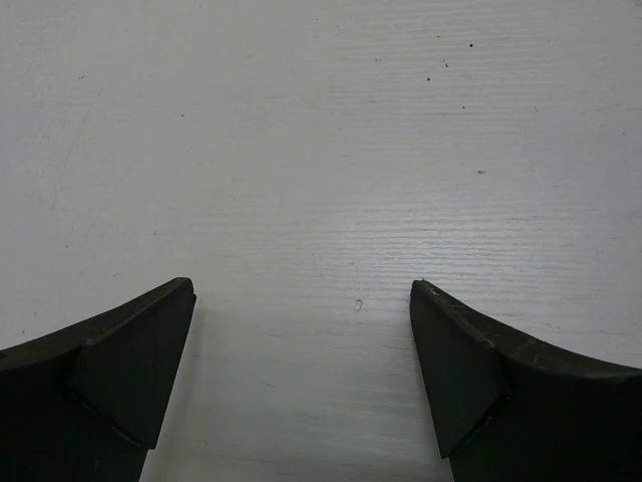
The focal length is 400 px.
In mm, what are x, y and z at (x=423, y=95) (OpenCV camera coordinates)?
(51, -68, 180)

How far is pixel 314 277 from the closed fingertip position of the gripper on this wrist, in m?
0.014

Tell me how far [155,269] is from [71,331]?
0.085 metres

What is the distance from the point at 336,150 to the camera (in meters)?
0.179

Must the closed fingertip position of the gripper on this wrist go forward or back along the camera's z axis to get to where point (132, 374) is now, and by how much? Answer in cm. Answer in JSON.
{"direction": "back", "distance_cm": 4.7}

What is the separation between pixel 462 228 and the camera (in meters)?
0.157

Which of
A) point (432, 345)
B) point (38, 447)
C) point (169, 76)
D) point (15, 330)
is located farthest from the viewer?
point (169, 76)

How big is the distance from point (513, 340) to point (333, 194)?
0.102 metres

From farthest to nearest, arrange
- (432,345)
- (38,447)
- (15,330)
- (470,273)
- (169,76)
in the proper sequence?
(169,76) → (15,330) → (470,273) → (432,345) → (38,447)

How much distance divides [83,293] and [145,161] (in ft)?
0.230

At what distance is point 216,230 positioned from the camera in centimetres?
17.7

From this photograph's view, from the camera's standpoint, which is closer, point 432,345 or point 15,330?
point 432,345

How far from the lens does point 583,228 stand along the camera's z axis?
14.9 cm

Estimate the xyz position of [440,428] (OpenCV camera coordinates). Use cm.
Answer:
(3.7, 5.3, 11.4)

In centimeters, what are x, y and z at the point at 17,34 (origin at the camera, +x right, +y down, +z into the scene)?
(-18.8, -13.4, 24.8)

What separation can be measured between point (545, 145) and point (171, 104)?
0.589 feet

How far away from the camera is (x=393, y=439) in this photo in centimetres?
13.6

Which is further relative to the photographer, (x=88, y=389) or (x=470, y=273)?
(x=470, y=273)

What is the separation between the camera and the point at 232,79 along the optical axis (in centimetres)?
20.3

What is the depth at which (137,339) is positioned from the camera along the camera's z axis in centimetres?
10.6

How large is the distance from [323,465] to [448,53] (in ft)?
0.606

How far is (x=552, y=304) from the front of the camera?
0.467 feet

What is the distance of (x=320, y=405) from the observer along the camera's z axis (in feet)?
0.472

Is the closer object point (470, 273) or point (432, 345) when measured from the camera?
point (432, 345)

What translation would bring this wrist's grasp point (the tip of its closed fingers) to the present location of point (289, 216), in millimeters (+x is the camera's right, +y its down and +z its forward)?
(-5, -29, 23)

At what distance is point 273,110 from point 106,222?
97 mm

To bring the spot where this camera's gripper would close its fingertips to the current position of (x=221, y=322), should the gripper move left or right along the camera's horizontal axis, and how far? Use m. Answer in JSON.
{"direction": "left", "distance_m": 0.033}
